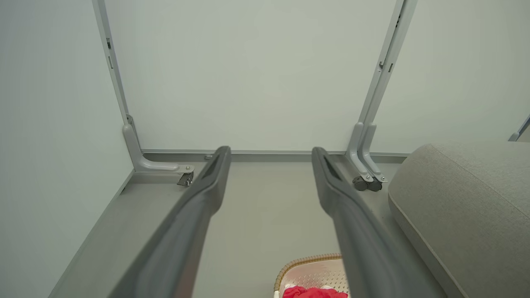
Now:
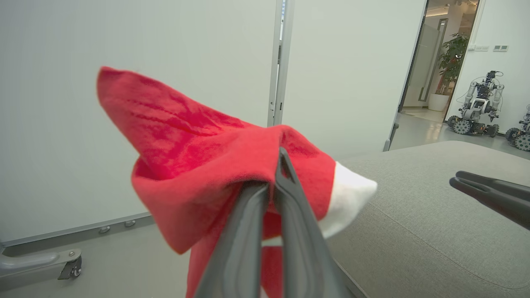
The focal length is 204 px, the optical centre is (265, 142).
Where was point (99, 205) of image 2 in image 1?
[209, 136]
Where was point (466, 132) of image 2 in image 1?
out of view
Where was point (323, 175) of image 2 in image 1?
moved
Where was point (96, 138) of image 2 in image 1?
[216, 77]
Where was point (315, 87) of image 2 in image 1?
[439, 49]
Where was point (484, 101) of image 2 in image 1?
out of view
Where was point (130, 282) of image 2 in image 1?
[226, 200]
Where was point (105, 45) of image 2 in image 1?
out of view
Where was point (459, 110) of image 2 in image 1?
out of view
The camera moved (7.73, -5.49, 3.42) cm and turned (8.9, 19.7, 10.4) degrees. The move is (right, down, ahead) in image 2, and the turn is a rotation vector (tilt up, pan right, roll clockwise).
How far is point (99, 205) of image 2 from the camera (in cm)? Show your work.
Match in image 1: (209, 136)
Lens distortion: too large to triangulate
Depth ≈ 68.0 cm
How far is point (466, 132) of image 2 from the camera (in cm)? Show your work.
Match in image 1: out of view, so can't triangulate
Depth ≈ 280.6 cm
